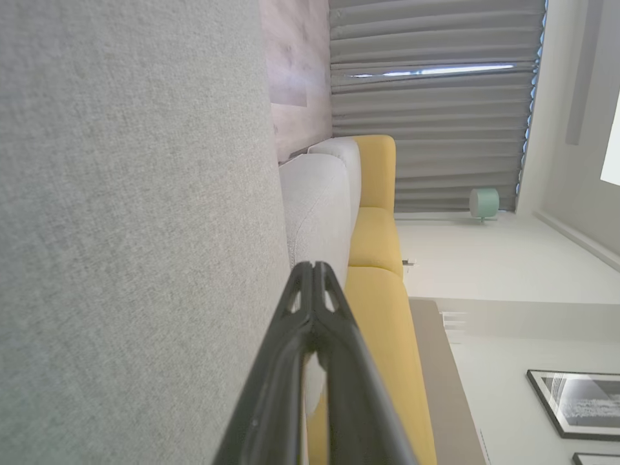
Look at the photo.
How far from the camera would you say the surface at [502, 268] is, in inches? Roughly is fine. approx. 91 in
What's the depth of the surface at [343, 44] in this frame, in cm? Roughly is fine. approx. 327 cm
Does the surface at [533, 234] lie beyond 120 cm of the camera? yes
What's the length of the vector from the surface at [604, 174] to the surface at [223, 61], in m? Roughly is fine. approx. 3.35 m
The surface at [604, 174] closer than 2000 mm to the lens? no
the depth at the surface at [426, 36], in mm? approx. 3132 mm
